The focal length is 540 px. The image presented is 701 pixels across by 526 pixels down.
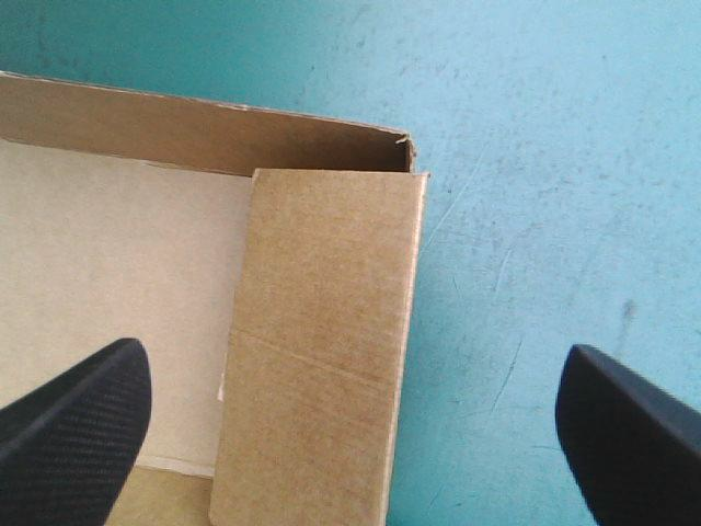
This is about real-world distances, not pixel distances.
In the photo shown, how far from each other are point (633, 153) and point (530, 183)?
0.060 m

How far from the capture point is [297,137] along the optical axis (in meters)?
0.244

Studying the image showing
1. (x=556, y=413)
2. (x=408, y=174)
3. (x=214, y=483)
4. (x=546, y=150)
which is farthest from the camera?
(x=546, y=150)

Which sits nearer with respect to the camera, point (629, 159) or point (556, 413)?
point (556, 413)

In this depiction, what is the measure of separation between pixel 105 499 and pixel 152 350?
23.6cm

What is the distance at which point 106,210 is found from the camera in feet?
1.105

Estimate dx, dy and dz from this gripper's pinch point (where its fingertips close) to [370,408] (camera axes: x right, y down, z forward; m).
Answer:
(0.007, 0.035, 0.091)

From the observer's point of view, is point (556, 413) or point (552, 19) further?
point (552, 19)

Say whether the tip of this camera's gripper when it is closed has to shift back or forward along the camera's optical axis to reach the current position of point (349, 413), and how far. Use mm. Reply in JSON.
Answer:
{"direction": "forward", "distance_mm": 97}

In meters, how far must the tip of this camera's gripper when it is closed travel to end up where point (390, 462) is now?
0.104

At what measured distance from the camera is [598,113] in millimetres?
318

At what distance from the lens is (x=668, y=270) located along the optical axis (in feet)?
1.011

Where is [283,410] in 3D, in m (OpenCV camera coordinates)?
(-0.029, 0.077, 0.242)

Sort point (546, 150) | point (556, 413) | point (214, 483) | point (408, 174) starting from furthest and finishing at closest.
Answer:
1. point (546, 150)
2. point (214, 483)
3. point (408, 174)
4. point (556, 413)

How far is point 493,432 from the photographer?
30.9cm

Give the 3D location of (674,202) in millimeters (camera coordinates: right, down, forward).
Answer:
(185, -20, 311)

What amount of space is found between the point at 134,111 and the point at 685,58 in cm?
30.4

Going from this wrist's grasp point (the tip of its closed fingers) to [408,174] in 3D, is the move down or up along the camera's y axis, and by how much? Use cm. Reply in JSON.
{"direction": "up", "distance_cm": 5.6}

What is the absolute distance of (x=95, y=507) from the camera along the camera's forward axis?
0.100 metres

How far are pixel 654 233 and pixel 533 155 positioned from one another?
0.264 feet

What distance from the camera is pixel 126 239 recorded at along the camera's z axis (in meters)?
0.335

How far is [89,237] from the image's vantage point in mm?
336

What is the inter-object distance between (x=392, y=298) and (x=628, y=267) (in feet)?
0.568

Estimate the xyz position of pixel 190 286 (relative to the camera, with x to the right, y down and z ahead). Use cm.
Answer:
(-9.6, 3.0, 32.9)

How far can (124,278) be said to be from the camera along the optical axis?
0.332 m

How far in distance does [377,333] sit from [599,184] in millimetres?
181

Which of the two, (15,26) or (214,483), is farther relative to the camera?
(15,26)
